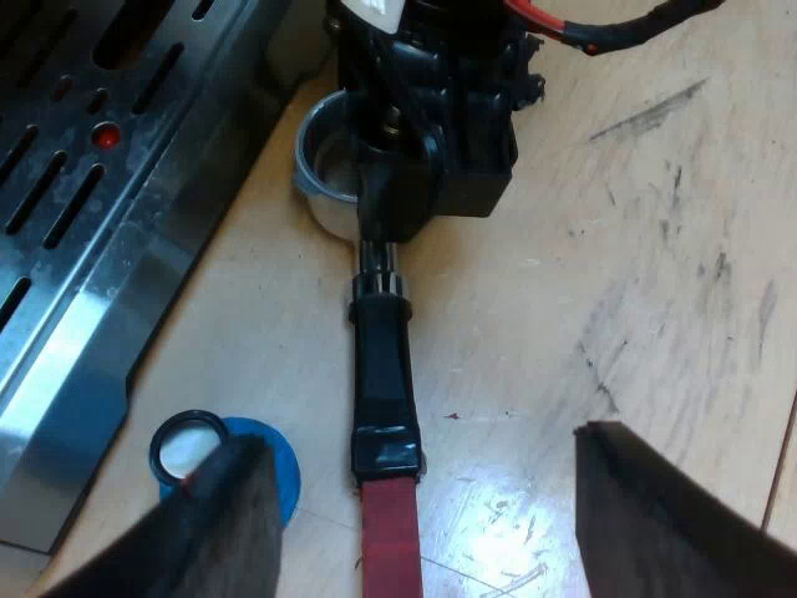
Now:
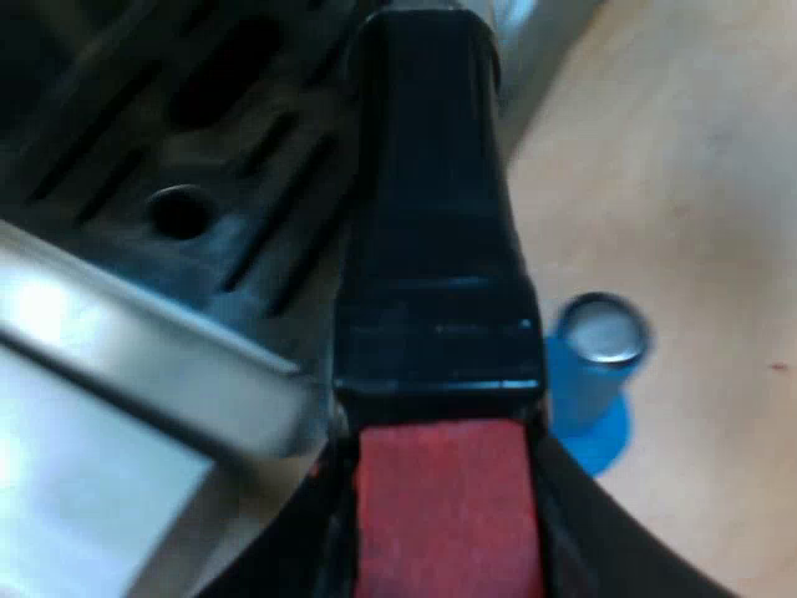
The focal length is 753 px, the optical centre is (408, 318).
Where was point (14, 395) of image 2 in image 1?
out of view
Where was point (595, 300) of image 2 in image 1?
[187, 421]
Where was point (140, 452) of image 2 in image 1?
out of view
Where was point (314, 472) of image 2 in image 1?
on the gripper
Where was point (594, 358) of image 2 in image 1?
[177, 478]
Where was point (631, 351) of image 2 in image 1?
hidden
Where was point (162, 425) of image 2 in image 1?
out of view
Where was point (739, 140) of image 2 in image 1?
hidden
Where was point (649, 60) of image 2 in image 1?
hidden
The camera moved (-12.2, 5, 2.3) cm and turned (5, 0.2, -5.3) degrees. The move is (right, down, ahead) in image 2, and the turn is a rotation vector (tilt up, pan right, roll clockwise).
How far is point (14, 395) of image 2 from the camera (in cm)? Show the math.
Same point in image 1: out of view, so can't triangulate
Estimated depth ≈ 20.0 cm
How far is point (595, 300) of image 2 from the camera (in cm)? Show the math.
Same point in image 1: (187, 421)
Lens distortion: small
Without the rotation = (187, 421) rotated by (-5, -0.2, 5.3) degrees = (169, 467)
Shift in x = 169 − 595 = -426 px
Pixels from centre = 169 − 408 = -239 px
Depth = (focal length × move right − pixels from centre × move ahead) / shift = (753 × (-12.2) − (-239) × 2.3) / (-426) = (-9186.6 − (-549.7)) / (-426) = -8636.9 / (-426) = 20.3 cm
